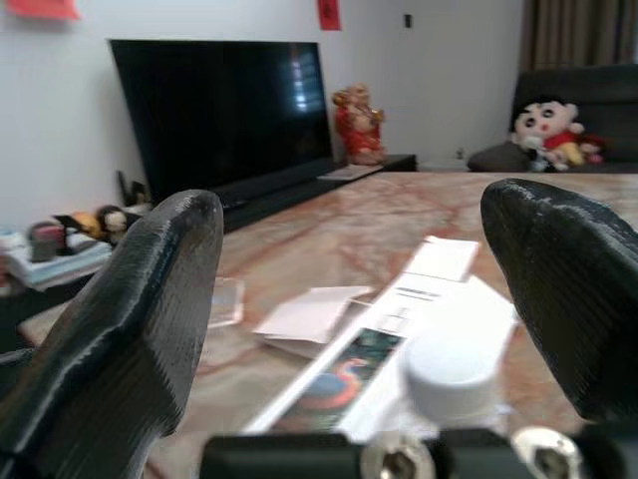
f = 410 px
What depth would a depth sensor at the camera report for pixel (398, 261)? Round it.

about 52 cm

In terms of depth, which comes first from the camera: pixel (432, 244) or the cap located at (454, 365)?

the cap located at (454, 365)

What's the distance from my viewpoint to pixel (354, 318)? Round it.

about 38 cm

